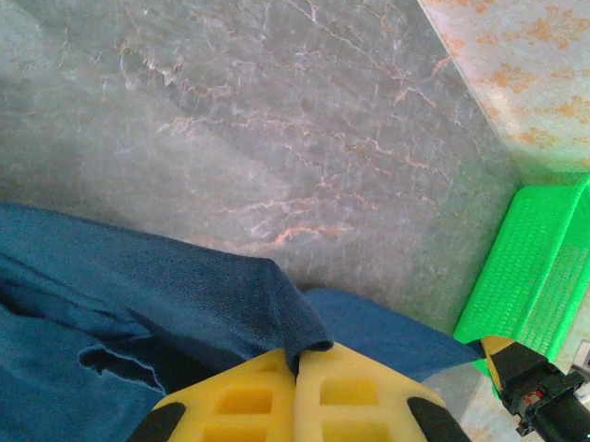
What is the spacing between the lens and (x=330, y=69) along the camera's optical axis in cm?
32.6

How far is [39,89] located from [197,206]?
12.2cm

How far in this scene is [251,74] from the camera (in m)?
0.280

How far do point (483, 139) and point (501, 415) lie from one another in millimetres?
575

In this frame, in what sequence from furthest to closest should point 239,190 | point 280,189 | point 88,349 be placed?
point 280,189
point 239,190
point 88,349

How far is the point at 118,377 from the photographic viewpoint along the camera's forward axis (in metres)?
0.260

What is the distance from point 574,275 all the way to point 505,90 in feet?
1.360

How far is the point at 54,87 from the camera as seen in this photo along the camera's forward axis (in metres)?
0.209

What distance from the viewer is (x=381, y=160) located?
398mm

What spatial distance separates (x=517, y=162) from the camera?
23.81 inches

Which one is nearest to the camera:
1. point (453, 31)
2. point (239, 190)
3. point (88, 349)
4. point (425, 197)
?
point (88, 349)

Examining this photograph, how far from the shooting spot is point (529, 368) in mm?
412

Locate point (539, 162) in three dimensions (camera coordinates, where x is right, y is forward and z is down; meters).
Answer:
(0.403, 0.604, -0.097)

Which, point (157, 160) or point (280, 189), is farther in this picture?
point (280, 189)

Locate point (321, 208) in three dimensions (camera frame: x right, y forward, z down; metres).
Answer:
(0.026, 0.361, -0.012)

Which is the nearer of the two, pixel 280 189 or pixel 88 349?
pixel 88 349

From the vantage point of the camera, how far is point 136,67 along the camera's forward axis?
9.12 inches

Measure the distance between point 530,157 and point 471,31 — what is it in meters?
0.289

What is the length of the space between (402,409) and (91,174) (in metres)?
0.233

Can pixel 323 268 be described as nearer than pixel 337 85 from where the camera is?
No

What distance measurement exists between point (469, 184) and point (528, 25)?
215mm

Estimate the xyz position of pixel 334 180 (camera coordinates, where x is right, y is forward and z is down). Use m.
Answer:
(0.039, 0.362, -0.039)

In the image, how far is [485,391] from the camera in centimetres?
77.0
